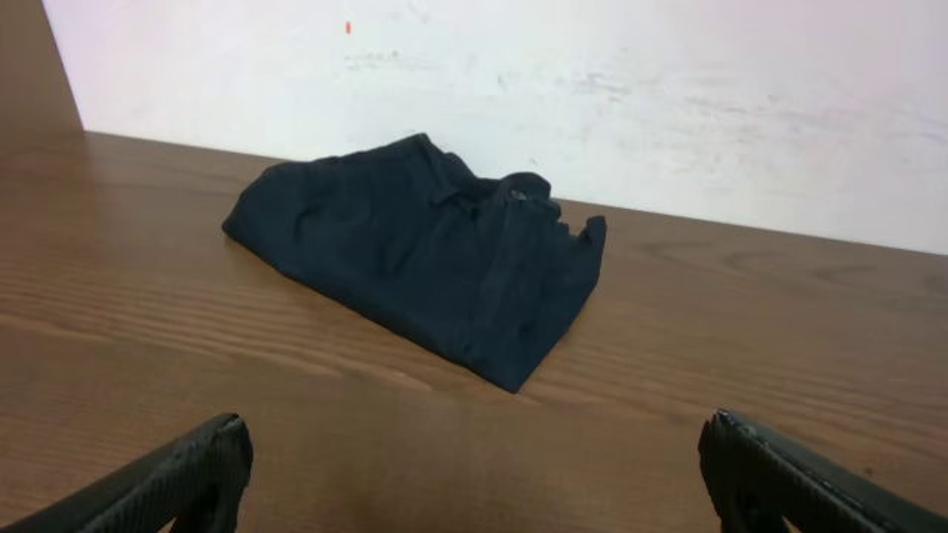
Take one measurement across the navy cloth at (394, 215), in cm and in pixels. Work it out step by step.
Actual span ≈ 29.1 cm
Opposite edges: (292, 162), (577, 312)
Apparent span = √((577 - 292)² + (312 - 162)²) = 322 px
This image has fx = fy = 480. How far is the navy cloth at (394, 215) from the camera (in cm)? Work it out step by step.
Depth = focal length × actual span / apparent span = 480 × 29.1 / 322 = 43.4 cm
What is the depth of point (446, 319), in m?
0.345
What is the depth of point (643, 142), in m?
0.569
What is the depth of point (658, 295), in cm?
45.6
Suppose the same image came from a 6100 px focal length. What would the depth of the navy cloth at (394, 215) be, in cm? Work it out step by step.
Depth = focal length × actual span / apparent span = 6100 × 29.1 / 322 = 551.3 cm
